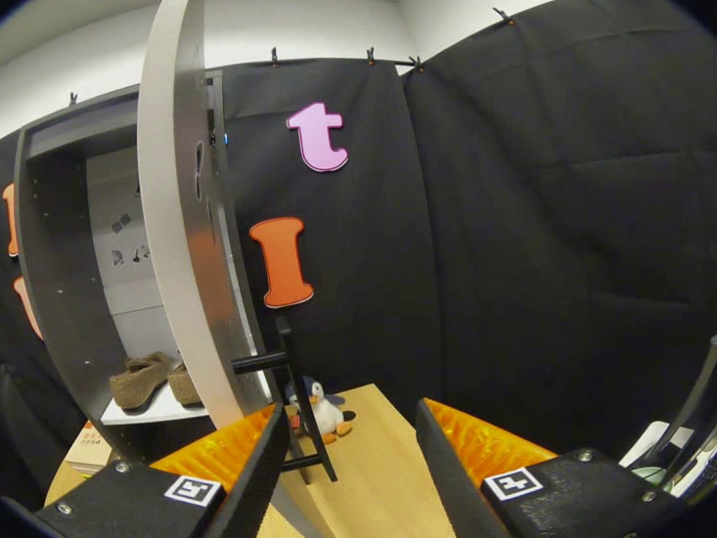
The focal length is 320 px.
Along the viewing direction, how far away is the spot at <392, 494>?

Maybe 17.6 inches.

Along the viewing direction, how far away is the small plush penguin near <326, 415>?

Maybe 25.6 inches.

Along the viewing direction, how far away is the spot at <135, 288>?

Maybe 24.0 inches.

Along the viewing direction, how far away is the spot at <418, 166>?

Maybe 39.5 inches.

Along the viewing direction, how far away is the spot at <430, 149>?

Maybe 38.8 inches.

Along the viewing direction, how far away is the spot at <139, 417>?

Maybe 15.6 inches.

